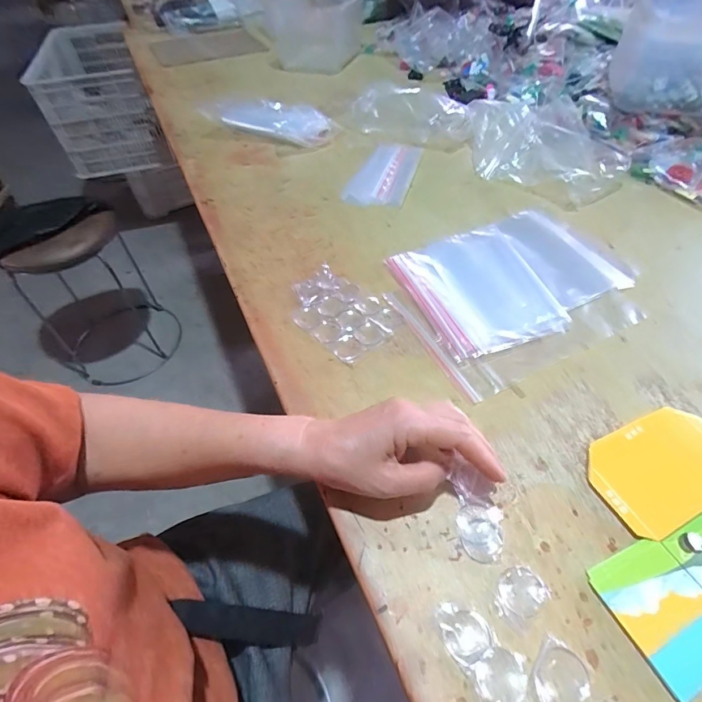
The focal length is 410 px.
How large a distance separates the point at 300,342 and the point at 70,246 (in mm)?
899

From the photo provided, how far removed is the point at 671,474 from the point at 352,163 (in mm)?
609

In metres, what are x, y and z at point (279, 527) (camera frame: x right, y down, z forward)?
(-0.090, 0.223, 0.519)

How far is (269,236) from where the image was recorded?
1.855ft

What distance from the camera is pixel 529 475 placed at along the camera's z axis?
34.2 centimetres

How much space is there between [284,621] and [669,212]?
73.2cm

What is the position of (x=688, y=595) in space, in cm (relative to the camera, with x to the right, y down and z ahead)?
(23.1, 16.7, 28.1)

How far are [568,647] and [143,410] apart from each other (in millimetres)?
354

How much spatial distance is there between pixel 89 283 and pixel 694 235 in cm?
168.7

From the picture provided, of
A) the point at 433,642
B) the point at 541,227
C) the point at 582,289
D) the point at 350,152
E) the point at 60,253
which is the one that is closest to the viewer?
the point at 433,642

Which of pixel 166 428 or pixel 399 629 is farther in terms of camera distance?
pixel 166 428

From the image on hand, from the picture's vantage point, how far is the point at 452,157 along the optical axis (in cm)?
71.0

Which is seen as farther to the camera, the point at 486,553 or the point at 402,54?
the point at 402,54

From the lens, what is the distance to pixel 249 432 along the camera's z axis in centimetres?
31.6

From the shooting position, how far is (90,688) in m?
0.227

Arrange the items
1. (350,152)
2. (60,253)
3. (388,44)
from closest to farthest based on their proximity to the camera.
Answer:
1. (350,152)
2. (60,253)
3. (388,44)

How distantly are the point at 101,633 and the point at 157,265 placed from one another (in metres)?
1.514

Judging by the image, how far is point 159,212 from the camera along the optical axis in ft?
6.030

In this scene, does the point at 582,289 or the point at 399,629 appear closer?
the point at 399,629

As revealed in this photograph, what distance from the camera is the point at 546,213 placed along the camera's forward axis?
1.910 feet

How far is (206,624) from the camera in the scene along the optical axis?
14.93 inches

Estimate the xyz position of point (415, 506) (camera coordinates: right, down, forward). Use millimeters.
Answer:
(51, 123, 325)

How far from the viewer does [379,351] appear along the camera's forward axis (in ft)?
1.414
